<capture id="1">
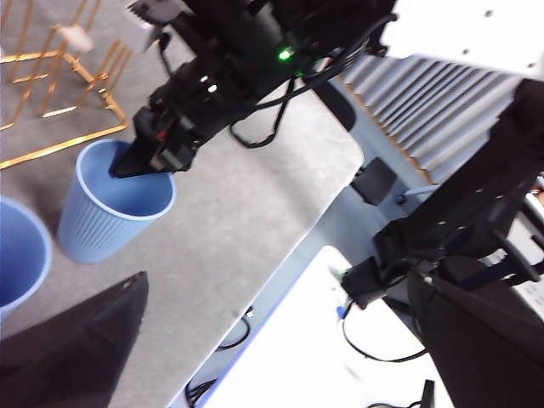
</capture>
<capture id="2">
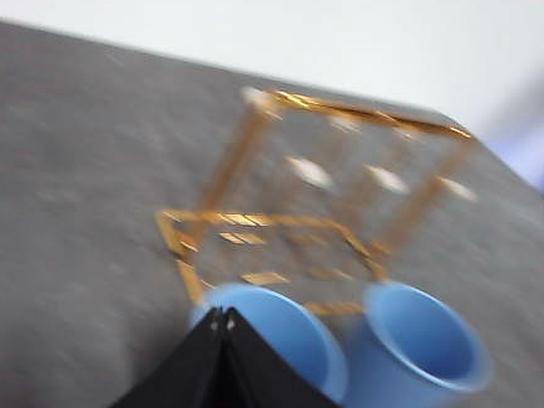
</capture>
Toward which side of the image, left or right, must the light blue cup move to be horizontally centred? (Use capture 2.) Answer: Left
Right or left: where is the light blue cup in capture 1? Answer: Left
